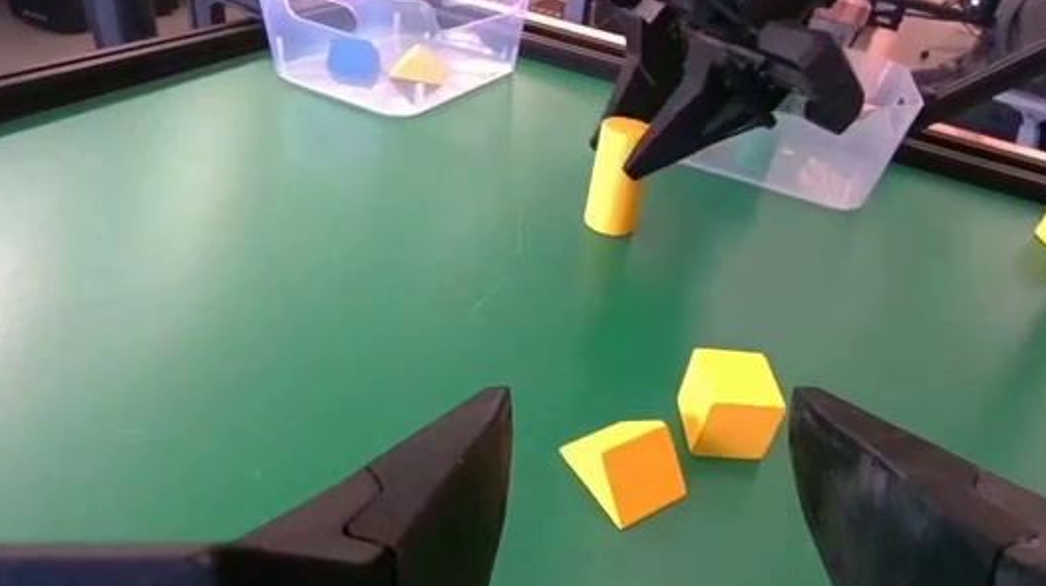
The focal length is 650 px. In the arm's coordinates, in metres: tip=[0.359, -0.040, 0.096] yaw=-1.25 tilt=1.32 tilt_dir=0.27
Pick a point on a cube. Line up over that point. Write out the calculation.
Cube: at (730, 402)
Spot straight below the gripper: below the image
Gap right in the image ≈ 0.051 m
Gap up in the image ≈ 0.095 m
Image right, in the arm's axes = (cos(yaw), sin(yaw)) = (cos(-1.25), sin(-1.25)) = (0.315, -0.949)
Image up, in the arm's axes = (-sin(yaw), cos(yaw)) = (0.949, 0.315)
Move = gap right · image right + gap up · image up = 0.051 · (0.315, -0.949) + 0.095 · (0.949, 0.315) = (0.106, -0.018) m
Goal = tip + move = (0.359, -0.040) + (0.106, -0.018) = (0.465, -0.058) m
Length of the move = √(0.106² + (-0.018)²) = 0.108 m
Lined up before moving (within 0.02 m)? 0.108 ≥ 0.02, so no
